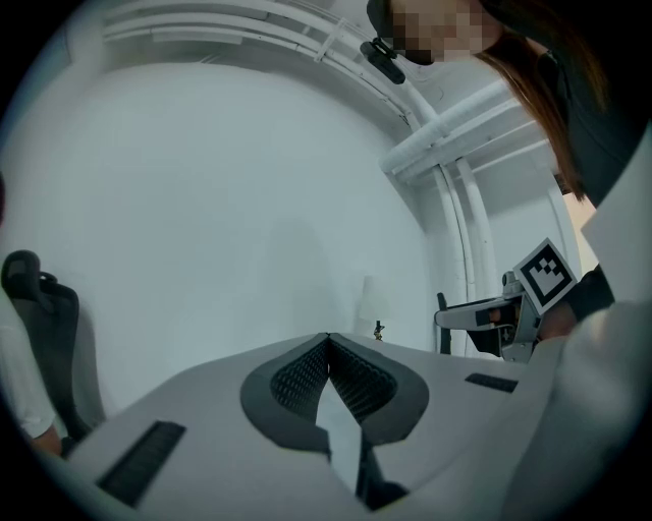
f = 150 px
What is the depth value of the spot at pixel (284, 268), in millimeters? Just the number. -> 560
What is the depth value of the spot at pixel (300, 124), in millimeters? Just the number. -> 701
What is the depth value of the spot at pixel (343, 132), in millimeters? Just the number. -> 878
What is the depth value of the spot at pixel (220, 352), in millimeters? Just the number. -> 397
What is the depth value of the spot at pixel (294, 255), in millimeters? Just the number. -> 587
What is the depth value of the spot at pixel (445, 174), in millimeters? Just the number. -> 855
